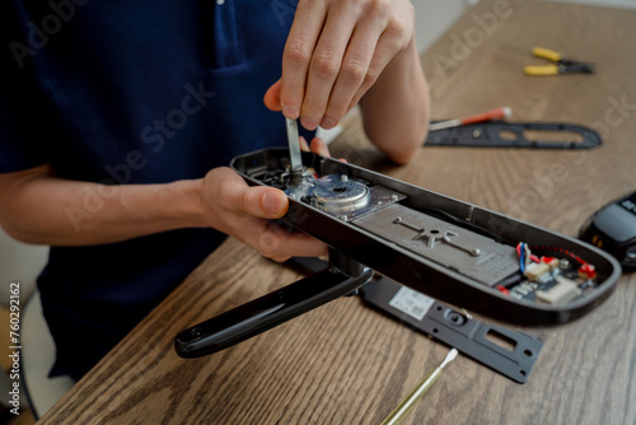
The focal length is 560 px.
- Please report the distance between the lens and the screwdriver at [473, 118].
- About 77.4 cm.
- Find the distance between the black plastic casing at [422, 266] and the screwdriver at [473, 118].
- About 47.8 cm.
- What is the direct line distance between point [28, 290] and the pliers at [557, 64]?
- About 88.7 cm.
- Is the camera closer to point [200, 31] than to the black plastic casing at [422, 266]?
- Nope.
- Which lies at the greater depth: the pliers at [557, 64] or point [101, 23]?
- The pliers at [557, 64].
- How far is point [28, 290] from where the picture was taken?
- About 68.3 cm.
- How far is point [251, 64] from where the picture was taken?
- About 64.2 cm.
